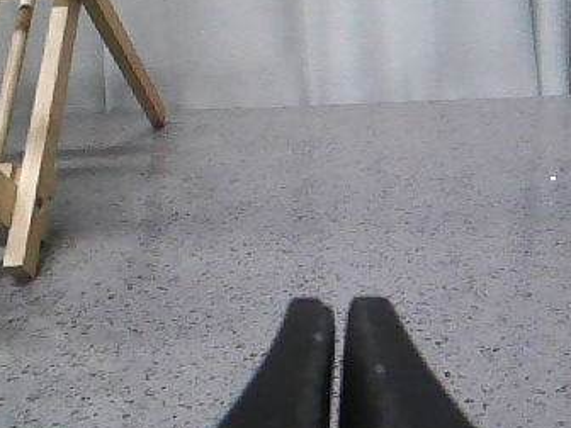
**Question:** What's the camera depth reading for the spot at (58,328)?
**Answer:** Close to 15 inches.

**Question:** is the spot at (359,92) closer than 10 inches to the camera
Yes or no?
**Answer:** no

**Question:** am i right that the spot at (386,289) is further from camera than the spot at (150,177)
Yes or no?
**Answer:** no

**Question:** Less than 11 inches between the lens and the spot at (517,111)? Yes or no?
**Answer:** no

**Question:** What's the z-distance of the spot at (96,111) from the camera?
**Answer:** That's 29 inches.

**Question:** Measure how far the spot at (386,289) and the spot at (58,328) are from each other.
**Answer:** About 6 inches, straight-line.

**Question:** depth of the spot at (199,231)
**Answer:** That's 19 inches.

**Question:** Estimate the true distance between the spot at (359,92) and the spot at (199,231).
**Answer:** I'd say 11 inches.

